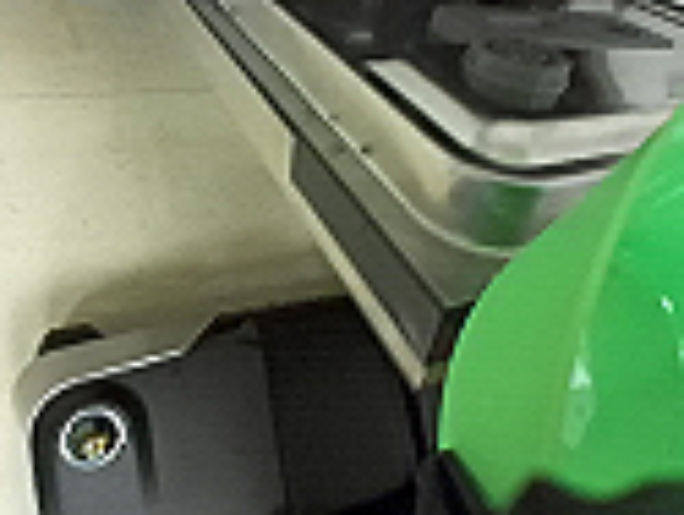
Which one is less deep in the scene, the dishwasher door at (369, 194) or the glossy lime green bowl at (659, 304)?
the glossy lime green bowl
The spot at (418, 238) is how far from the camera (cm)?
roughly 22.9 centimetres
How far is the spot at (13, 282) from me, looking through this camera (cm)?
roughly 71.6 centimetres
How far into the scene is the spot at (637, 210), counting from the camera (cm)?
roughly 17.8 centimetres
How far back from the lens is the spot at (352, 150) (cm)?
roughly 26.2 centimetres
